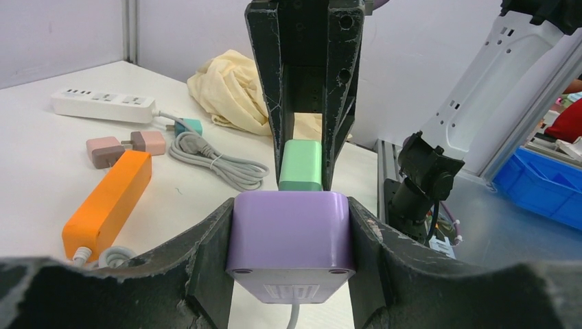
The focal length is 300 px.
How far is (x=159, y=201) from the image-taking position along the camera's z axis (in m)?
0.41

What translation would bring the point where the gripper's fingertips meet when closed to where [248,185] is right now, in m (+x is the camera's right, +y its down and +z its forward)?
(-0.074, 0.013, 0.322)

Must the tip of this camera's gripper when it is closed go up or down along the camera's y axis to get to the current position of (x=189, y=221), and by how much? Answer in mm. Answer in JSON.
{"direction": "down", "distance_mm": 55}

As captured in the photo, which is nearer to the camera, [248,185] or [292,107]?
[292,107]

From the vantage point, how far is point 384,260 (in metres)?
0.08

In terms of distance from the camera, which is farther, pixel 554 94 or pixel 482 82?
pixel 554 94

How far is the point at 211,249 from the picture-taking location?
0.302 ft

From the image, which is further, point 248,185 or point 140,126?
point 140,126

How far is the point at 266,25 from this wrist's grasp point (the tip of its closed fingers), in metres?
0.11

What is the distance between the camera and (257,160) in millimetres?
558

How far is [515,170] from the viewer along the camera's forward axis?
27.66 inches

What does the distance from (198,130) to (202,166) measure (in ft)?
0.27

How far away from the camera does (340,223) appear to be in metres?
0.11

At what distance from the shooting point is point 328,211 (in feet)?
0.37

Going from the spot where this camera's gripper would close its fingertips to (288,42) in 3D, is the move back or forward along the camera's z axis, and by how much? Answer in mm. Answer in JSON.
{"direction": "forward", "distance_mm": 55}

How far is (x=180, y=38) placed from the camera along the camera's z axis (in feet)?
2.57

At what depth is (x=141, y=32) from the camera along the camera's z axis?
0.80 metres

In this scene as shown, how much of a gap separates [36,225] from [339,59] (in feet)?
1.23

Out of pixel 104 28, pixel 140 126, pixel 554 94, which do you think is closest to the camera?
pixel 140 126

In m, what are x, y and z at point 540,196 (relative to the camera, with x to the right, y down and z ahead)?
(0.544, 0.068, 0.652)

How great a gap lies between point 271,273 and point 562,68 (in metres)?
0.81

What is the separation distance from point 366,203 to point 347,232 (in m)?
0.45

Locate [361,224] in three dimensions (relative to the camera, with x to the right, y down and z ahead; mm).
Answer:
(24, 21, 107)

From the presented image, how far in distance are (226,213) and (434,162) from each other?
1.283 feet

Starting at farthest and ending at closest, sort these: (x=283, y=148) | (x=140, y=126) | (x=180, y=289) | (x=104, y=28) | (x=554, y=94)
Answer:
(x=104, y=28), (x=554, y=94), (x=140, y=126), (x=283, y=148), (x=180, y=289)

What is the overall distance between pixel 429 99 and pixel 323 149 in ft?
2.06

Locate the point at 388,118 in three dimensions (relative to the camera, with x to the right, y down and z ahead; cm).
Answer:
(24.4, -12.5, 77.6)
